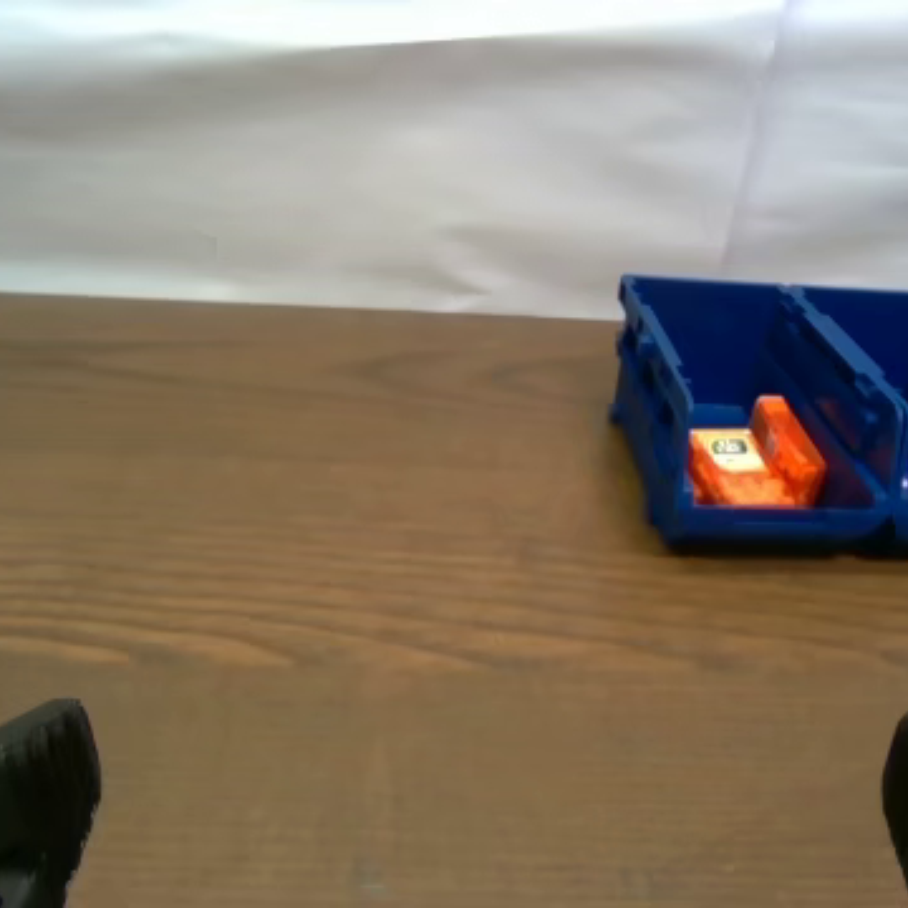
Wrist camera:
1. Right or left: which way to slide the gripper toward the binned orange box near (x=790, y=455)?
right
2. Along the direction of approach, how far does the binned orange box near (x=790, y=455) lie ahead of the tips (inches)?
around 11.6 inches
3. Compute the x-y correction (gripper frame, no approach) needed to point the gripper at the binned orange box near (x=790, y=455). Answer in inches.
right 5.3 inches; down 4.0 inches
